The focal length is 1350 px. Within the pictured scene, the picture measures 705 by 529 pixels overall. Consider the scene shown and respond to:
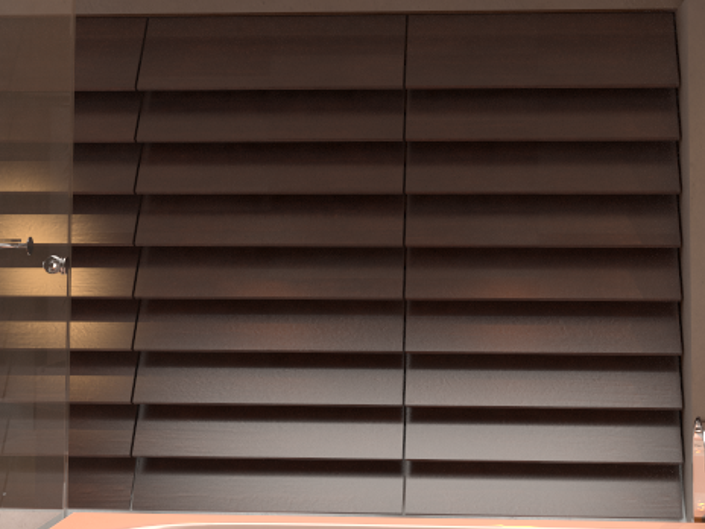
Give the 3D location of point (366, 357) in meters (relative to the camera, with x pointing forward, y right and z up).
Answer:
(4.94, 0.05, -0.34)

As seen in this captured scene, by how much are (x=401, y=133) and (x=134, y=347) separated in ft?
4.06

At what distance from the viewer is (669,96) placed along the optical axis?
15.7ft

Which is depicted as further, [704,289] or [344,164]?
[344,164]

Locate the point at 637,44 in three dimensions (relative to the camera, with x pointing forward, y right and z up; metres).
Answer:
(4.80, 1.03, 0.79)

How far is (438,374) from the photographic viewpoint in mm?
4876

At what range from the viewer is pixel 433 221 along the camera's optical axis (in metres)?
4.86

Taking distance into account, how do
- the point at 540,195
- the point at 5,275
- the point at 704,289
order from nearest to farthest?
the point at 5,275, the point at 704,289, the point at 540,195

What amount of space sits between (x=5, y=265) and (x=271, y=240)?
1.98 metres

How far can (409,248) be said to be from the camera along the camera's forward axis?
492cm

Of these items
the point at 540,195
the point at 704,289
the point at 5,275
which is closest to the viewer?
the point at 5,275

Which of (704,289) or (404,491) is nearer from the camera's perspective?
(704,289)

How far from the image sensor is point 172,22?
199 inches

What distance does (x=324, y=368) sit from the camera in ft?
16.2

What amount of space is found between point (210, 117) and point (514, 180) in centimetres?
113

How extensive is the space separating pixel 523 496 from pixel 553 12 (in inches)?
68.9

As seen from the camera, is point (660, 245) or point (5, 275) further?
point (660, 245)

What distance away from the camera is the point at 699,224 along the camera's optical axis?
4542mm

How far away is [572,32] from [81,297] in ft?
6.66

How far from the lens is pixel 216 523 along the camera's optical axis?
10.8 feet

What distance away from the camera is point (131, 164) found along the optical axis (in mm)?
4980

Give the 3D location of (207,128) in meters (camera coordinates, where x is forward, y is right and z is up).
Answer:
(4.91, -0.53, 0.50)

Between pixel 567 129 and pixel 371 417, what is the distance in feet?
4.11
